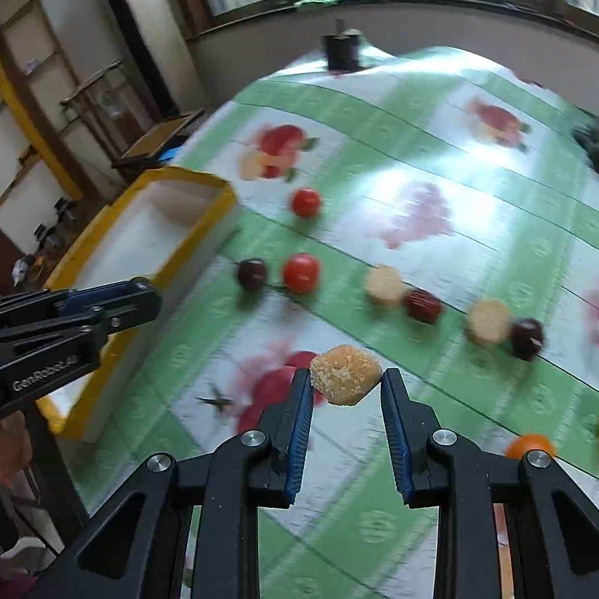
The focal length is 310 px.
1. Looking at the picture, what's the actual width of the red tomato at (300, 274)? Answer in cm. No need to be exact. Digits only.
3
2. The beige fruit chunk at (345, 372) is how far from the red tomato at (300, 274)? Answer in cm. No need to be exact. Digits only.
13
3. The beige fruit chunk at (345, 372) less wide than 6 centimeters?
yes
